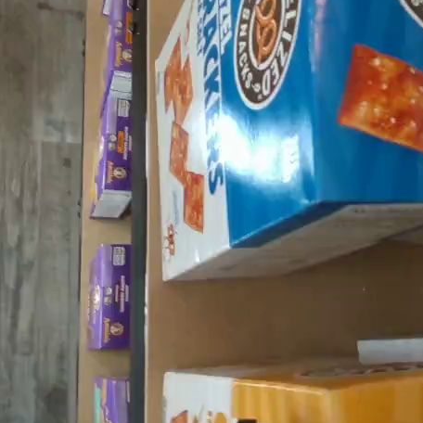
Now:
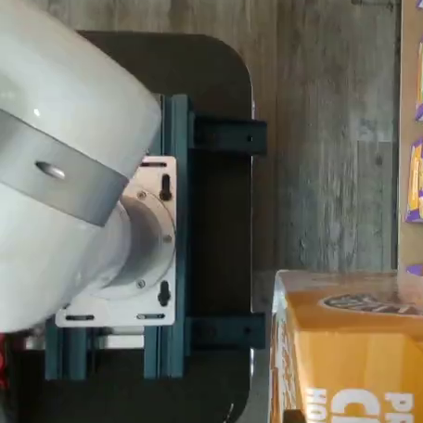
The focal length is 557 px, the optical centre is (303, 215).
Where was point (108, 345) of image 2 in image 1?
out of view
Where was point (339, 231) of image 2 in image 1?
[17, 234]
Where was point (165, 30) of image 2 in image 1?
out of view
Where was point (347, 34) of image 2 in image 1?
[32, 35]
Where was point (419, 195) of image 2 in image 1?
[94, 183]
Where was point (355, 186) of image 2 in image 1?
[39, 187]
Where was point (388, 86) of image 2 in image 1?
[77, 89]
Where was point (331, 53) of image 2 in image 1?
[13, 51]
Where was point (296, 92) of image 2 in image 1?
out of view
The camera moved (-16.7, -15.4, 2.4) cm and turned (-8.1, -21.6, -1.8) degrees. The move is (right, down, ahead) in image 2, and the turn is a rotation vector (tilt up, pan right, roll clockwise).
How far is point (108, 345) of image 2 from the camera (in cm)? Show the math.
Same point in image 1: out of view, so can't triangulate
Depth ~ 67.3 cm
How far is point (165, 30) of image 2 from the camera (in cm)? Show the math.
Same point in image 1: out of view, so can't triangulate
Depth ~ 106.6 cm
